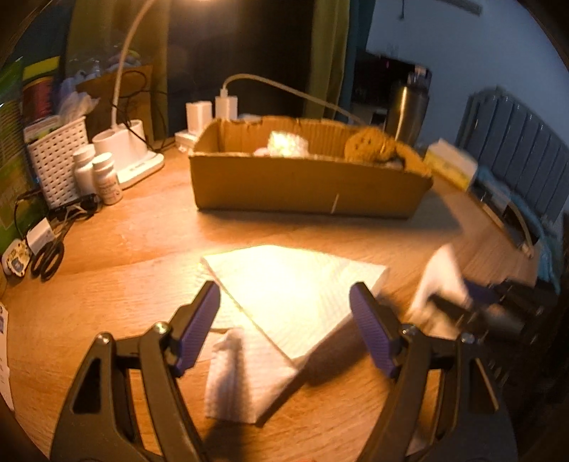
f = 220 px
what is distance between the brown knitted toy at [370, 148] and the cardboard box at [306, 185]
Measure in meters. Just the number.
0.123
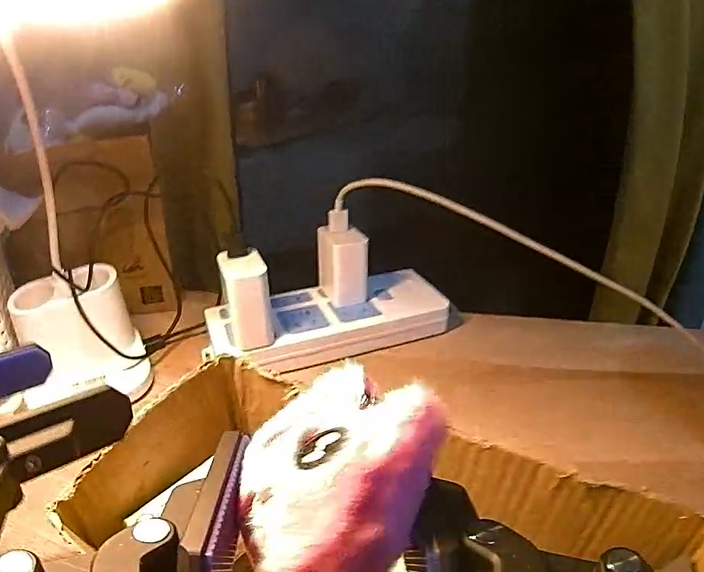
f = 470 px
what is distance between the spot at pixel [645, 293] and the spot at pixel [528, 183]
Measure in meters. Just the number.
0.317
